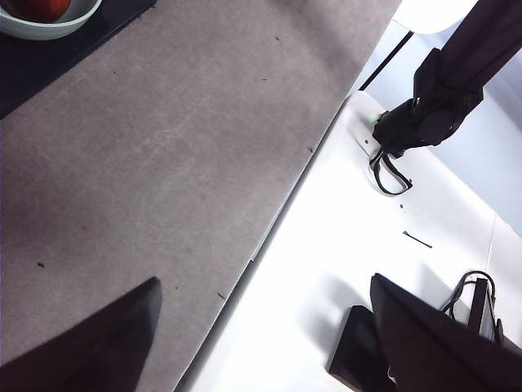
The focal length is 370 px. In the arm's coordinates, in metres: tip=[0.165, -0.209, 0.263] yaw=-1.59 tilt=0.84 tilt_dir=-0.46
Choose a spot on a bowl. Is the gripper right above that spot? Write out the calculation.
Bowl: pixel (17, 28)
Where the gripper would land: (151, 325)
Error right in the image ≈ -0.139 m
Error up in the image ≈ 0.219 m
Image right, in the arm's axes = (cos(yaw), sin(yaw)) = (cos(-1.59), sin(-1.59)) = (-0.019, -1.000)
Image up, in the arm's axes = (-sin(yaw), cos(yaw)) = (1.000, -0.019)
Move = error right * image right + error up * image up = -0.139 * (-0.019, -1.000) + 0.219 * (1.000, -0.019) = (0.222, 0.135) m
Goal = tip + move = (0.165, -0.209) + (0.222, 0.135) = (0.387, -0.074) m
Length of the move = sqrt(0.222^2 + 0.135^2) = 0.260 m
Lined up (within 0.02 m)? 0.260 >= 0.02, so no
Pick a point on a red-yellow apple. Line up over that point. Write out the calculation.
Red-yellow apple: pixel (44, 11)
Where the gripper would land: (151, 325)
Error right in the image ≈ -0.126 m
Error up in the image ≈ 0.248 m
Image right, in the arm's axes = (cos(yaw), sin(yaw)) = (cos(-1.59), sin(-1.59)) = (-0.019, -1.000)
Image up, in the arm's axes = (-sin(yaw), cos(yaw)) = (1.000, -0.019)
Move = error right * image right + error up * image up = -0.126 * (-0.019, -1.000) + 0.248 * (1.000, -0.019) = (0.250, 0.121) m
Goal = tip + move = (0.165, -0.209) + (0.250, 0.121) = (0.415, -0.088) m
Length of the move = sqrt(0.250^2 + 0.121^2) = 0.278 m
Lined up to begin with (within 0.02 m)? 0.278 >= 0.02, so no
